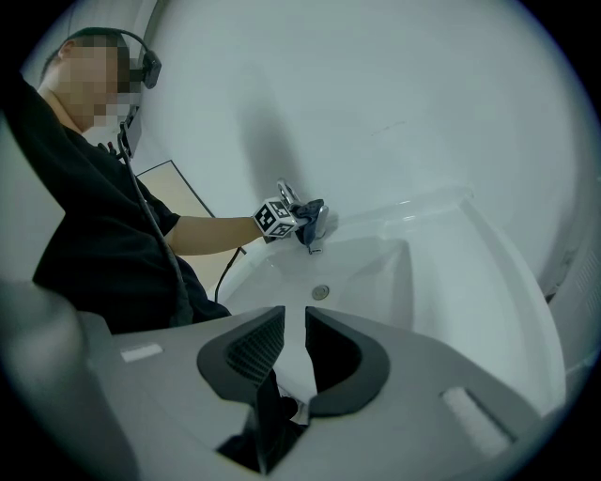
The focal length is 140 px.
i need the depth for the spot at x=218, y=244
0.341 m

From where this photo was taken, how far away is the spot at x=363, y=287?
0.413 m

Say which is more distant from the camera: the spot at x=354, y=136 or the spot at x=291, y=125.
The spot at x=291, y=125

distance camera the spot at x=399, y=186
0.354 m

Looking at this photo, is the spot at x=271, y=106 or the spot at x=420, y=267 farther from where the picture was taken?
The spot at x=271, y=106

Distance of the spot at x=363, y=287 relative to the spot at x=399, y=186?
0.328 m

